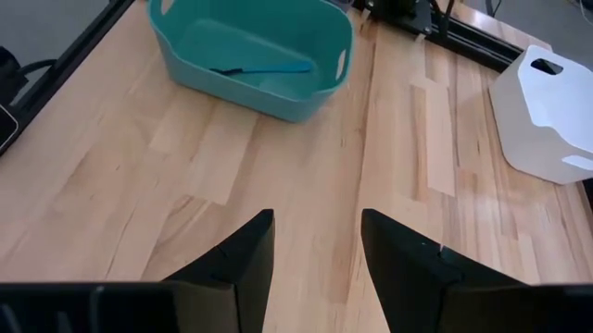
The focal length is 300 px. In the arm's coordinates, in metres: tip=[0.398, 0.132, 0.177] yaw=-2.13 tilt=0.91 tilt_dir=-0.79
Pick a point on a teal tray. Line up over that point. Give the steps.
Teal tray: at (217, 33)
Spot straight below the gripper: (246, 288)
Gap right in the picture ≈ -0.065 m
Gap up in the picture ≈ 0.308 m
Picture right, in the arm's axes = (cos(yaw), sin(yaw)) = (cos(-2.13), sin(-2.13)) = (-0.531, -0.848)
Picture up, in the arm's axes = (-sin(yaw), cos(yaw)) = (0.848, -0.531)
Move = gap right × picture right + gap up × picture up = -0.065 × (-0.531, -0.848) + 0.308 × (0.848, -0.531) = (0.296, -0.108) m
Target = tip + move = (0.398, 0.132) + (0.296, -0.108) = (0.694, 0.024) m
Distance to move = √(0.296² + (-0.108)²) = 0.315 m
Lined up before moving (within 0.02 m)? 0.315 ≥ 0.02, so no
